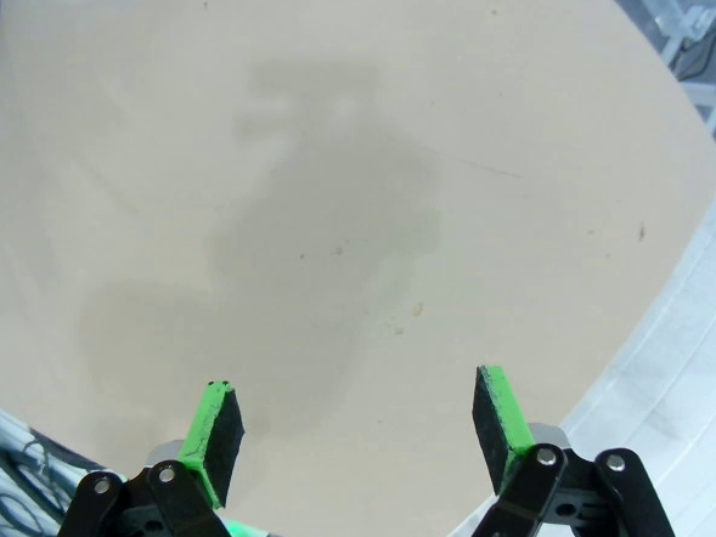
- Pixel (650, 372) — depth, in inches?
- 49.6 inches
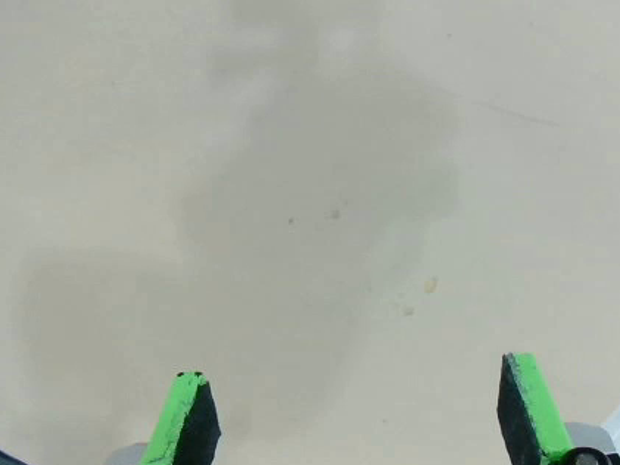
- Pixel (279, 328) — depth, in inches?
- 13.1 inches
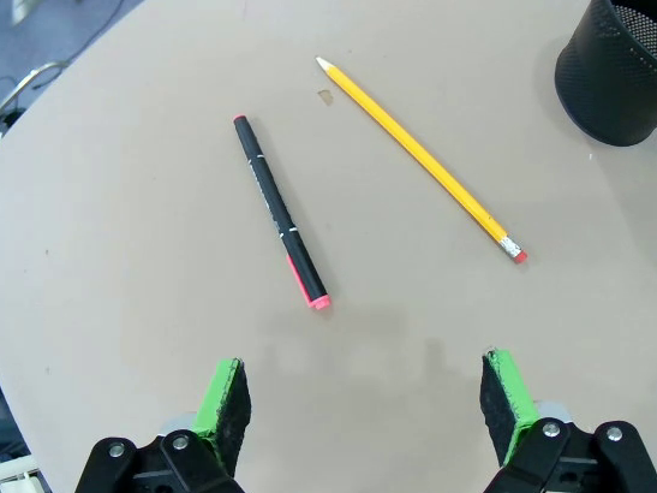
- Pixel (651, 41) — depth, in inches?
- 7.6 inches
